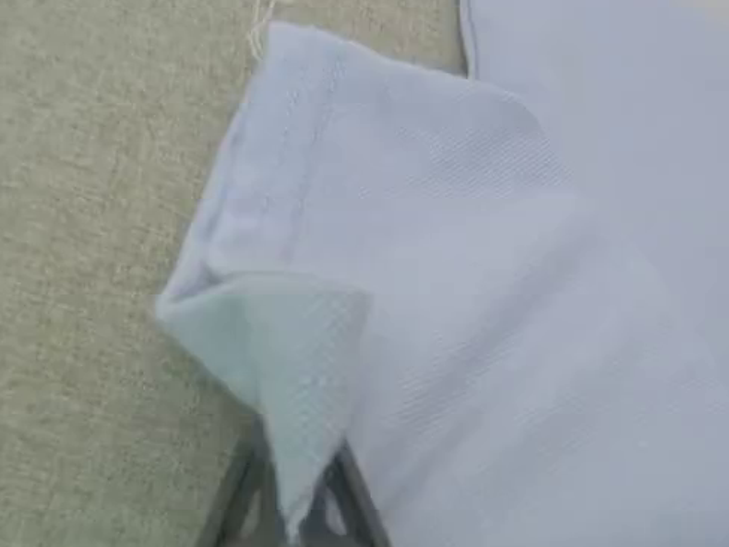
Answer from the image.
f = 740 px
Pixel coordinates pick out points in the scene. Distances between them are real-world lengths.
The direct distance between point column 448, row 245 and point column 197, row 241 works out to 2.3 in.
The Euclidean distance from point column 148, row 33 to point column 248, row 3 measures 1.3 in.
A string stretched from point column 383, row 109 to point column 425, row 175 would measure 0.8 in.
